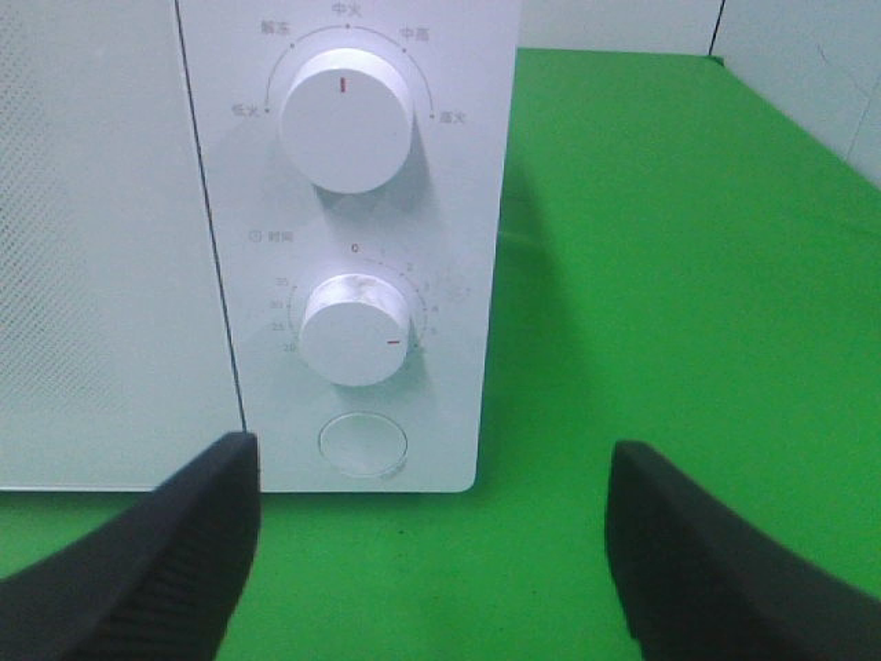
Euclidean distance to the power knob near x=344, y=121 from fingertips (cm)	10.9
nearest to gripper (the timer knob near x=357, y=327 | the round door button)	timer knob
